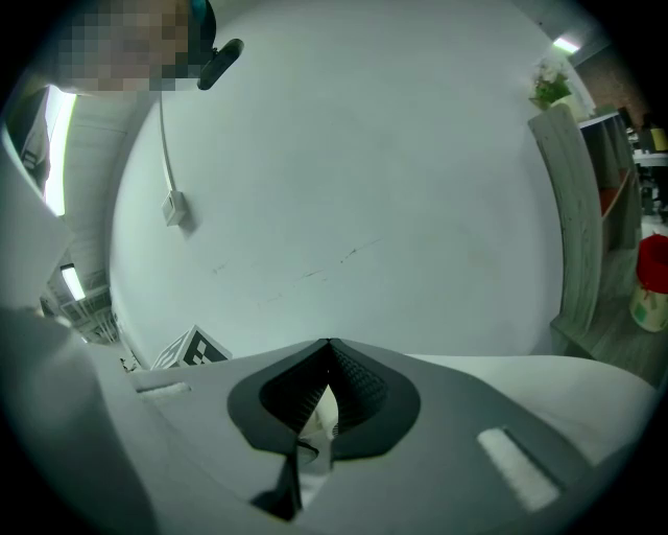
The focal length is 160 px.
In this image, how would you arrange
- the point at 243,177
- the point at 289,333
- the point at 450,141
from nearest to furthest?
the point at 450,141 → the point at 243,177 → the point at 289,333

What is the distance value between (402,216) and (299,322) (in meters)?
0.329

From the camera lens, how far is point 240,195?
32.4cm

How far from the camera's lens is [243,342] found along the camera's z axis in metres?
0.436

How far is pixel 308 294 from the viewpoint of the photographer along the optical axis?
1.140 ft

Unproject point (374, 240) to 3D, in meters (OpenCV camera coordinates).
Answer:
(0.075, -0.047, 0.292)

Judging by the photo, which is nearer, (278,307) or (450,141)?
(450,141)

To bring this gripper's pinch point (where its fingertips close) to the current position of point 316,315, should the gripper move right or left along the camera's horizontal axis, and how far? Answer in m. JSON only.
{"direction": "left", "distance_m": 0.034}

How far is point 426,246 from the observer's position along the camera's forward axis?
10.75 inches

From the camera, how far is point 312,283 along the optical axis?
1.111ft

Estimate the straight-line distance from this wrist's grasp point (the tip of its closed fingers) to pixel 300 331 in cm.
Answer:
30.4

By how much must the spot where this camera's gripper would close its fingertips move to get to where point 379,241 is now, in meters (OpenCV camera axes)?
(0.092, -0.098, 0.184)

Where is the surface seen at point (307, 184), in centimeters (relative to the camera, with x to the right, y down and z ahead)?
(-5.4, -16.2, 29.1)

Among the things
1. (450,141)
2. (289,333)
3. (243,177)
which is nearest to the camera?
(450,141)

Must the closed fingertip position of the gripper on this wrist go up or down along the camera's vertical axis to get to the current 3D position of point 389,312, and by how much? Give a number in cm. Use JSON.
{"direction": "down", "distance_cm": 4.7}

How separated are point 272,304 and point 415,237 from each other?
356mm

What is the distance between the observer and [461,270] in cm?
26.6

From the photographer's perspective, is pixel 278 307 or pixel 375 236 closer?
pixel 375 236

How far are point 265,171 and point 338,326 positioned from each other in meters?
0.385

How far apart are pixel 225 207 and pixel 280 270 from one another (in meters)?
0.218

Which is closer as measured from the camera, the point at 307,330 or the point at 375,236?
the point at 375,236

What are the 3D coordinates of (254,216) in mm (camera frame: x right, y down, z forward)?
(-184, -112, 330)

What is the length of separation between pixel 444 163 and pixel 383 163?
0.381 ft

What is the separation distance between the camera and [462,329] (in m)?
0.292

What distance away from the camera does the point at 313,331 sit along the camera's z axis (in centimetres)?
36.9

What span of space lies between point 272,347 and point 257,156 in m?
0.498

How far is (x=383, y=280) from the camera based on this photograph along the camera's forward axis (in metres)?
0.306
